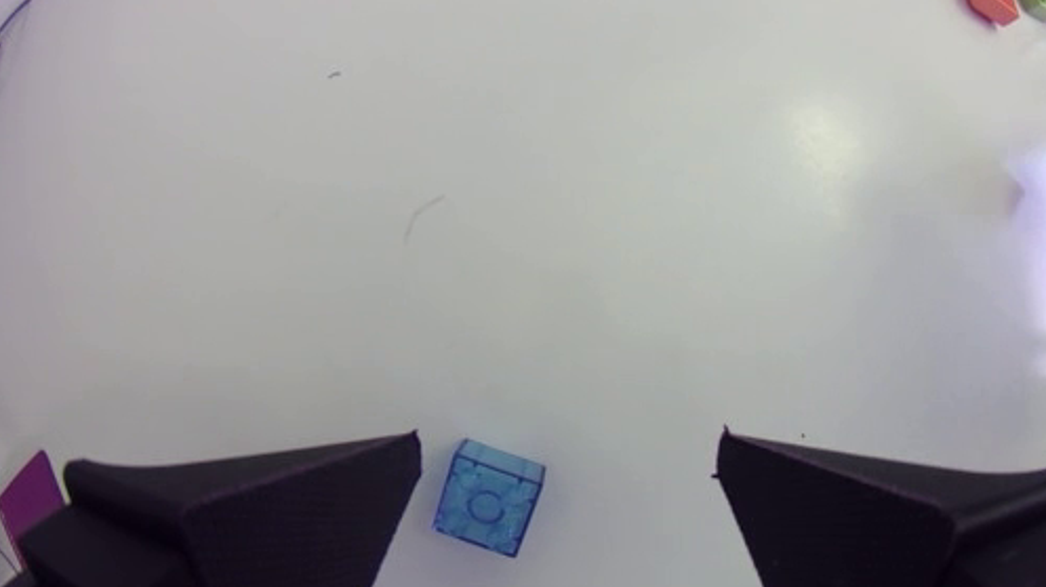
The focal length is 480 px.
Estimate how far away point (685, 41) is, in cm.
16.3
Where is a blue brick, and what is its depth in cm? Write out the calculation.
Pixel: (491, 501)
Edge pixels: (444, 482), (532, 513)
Size in pixels = sqrt((532 - 444)^2 + (513 - 482)^2) = 93 px
Actual size ≈ 3.1 cm
Distance from the camera = focal length * actual size / size in pixels = 480 * 3.1 / 93 = 16.0 cm
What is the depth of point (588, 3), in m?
0.16
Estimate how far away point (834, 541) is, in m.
0.06
